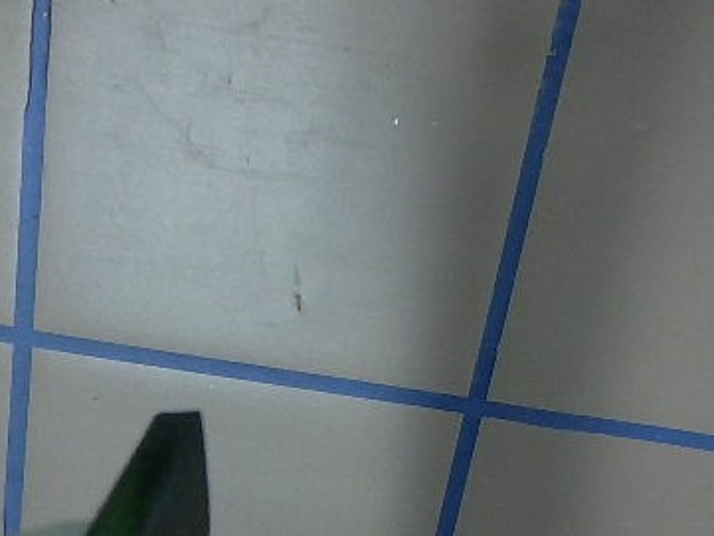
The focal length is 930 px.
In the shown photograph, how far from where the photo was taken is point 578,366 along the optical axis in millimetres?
488

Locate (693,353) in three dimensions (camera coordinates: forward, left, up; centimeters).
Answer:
(48.2, -17.7, -4.5)

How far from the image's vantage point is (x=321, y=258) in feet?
1.546

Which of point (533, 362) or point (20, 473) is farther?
point (20, 473)

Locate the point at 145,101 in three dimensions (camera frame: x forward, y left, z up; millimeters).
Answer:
(445, 101, 80)

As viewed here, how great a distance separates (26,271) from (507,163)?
0.815ft

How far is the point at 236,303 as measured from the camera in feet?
1.586

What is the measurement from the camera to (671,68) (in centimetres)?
42.6

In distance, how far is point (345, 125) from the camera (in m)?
0.444

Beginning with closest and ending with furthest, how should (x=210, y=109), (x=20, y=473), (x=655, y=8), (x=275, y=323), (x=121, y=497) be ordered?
1. (x=121, y=497)
2. (x=655, y=8)
3. (x=210, y=109)
4. (x=275, y=323)
5. (x=20, y=473)

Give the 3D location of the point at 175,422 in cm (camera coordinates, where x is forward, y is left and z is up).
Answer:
(14.1, 2.7, -2.3)

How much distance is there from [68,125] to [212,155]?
0.229 ft

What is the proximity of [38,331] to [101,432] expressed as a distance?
0.215 ft

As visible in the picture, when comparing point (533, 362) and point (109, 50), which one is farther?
point (533, 362)

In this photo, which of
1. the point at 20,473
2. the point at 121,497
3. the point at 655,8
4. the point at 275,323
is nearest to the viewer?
the point at 121,497

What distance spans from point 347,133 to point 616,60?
133 millimetres

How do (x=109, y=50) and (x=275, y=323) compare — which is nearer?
(x=109, y=50)

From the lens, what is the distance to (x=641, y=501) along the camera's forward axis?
518 millimetres

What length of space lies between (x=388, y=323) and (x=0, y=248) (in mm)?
199

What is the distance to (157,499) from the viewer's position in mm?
122

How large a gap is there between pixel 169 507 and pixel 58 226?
37.0cm

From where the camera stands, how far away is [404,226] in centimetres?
46.3

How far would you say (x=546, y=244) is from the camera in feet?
1.518
